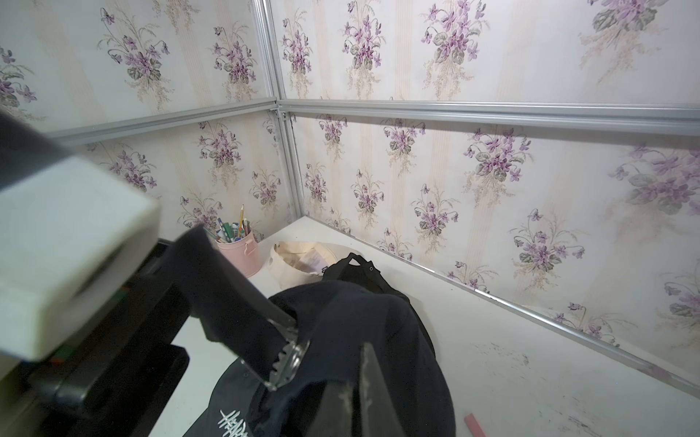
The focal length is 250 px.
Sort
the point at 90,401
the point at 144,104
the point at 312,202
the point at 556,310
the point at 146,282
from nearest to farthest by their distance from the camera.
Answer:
the point at 90,401 < the point at 146,282 < the point at 556,310 < the point at 144,104 < the point at 312,202

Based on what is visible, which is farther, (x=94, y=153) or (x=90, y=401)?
(x=94, y=153)

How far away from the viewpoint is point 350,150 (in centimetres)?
73.1

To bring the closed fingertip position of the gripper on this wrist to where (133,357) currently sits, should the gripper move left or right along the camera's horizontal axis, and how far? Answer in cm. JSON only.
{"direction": "left", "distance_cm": 9.0}

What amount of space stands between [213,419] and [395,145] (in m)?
0.622

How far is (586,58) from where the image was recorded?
1.204ft

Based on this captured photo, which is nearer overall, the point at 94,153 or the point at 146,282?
the point at 146,282

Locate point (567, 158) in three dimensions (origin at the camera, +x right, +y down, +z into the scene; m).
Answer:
(0.375, -0.095, 0.427)

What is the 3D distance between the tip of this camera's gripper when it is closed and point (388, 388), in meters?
0.046

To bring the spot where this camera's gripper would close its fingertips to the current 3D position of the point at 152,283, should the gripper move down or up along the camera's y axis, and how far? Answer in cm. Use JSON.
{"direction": "up", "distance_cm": 2.1}

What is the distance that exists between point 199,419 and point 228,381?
81mm

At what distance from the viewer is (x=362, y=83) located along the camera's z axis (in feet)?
2.031

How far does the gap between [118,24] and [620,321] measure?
3.767 ft

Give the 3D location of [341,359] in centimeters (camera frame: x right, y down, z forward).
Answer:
(-0.4, 4.8, 8.8)

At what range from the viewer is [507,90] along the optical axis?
1.448 ft

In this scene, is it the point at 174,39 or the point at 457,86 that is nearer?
the point at 457,86

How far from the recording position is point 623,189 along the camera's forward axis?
0.396 m

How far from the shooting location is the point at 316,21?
2.054 feet

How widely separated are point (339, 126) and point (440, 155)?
309 mm

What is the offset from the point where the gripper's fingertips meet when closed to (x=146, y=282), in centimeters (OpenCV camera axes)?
(-9.8, -2.2, 2.0)

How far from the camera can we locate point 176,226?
694mm

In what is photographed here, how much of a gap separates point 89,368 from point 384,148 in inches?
25.07

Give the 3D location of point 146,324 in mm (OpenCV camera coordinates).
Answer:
(-88, 43, 105)

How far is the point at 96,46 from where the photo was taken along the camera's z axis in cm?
49.8

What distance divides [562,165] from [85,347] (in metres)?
0.599

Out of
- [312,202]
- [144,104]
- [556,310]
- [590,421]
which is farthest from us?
[312,202]

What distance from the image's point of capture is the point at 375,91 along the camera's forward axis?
606 mm
